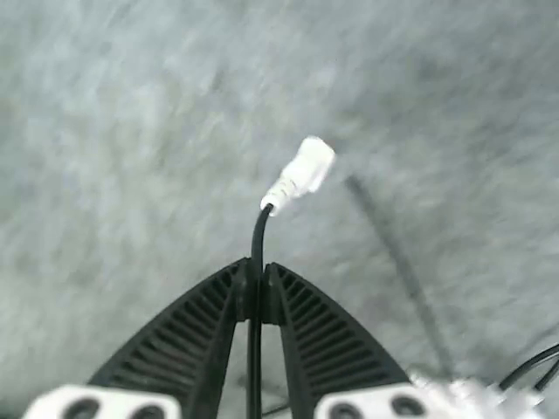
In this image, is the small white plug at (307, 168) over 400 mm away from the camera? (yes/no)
no
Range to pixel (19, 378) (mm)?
260 mm
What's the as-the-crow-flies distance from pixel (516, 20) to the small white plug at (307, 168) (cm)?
11.7 cm
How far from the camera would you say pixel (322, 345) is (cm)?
9.2 cm
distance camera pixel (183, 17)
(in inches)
7.0 in
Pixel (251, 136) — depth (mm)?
198 mm
